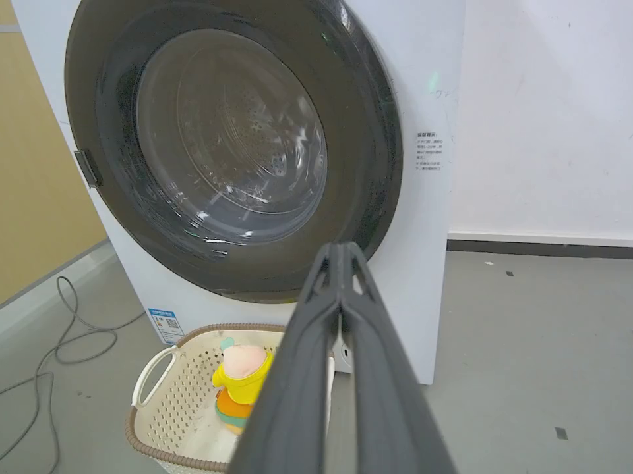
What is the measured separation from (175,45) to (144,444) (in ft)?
1.783

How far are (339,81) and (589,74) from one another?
71.6 centimetres

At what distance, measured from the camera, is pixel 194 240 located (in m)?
0.557

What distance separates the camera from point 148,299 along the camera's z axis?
70.9 centimetres

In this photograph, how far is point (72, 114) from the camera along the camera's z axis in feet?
1.562

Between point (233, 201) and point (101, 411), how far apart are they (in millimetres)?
537

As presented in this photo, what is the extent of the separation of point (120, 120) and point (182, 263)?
241 millimetres

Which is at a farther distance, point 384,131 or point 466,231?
point 466,231

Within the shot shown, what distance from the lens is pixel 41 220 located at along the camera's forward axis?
1.028 m

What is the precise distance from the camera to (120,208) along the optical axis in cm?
54.3

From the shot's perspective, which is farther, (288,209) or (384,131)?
(288,209)

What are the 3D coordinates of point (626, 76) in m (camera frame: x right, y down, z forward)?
(0.701, -0.365, 0.660)

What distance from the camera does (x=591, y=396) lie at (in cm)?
55.4

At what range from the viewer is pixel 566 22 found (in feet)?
2.125

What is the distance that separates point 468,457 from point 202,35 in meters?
0.737

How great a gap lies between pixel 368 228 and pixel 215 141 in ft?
0.940

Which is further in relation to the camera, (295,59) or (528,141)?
(528,141)

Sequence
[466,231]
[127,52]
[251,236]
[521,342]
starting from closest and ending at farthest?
1. [127,52]
2. [251,236]
3. [521,342]
4. [466,231]

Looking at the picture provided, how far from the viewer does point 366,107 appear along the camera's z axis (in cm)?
34.4

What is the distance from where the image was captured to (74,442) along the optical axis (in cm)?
63.1

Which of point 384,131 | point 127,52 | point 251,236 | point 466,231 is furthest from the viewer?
point 466,231

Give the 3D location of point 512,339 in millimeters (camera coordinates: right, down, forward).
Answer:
(438, 230, 694)

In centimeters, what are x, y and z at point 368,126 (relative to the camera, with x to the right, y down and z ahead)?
(5.7, -12.3, 35.3)
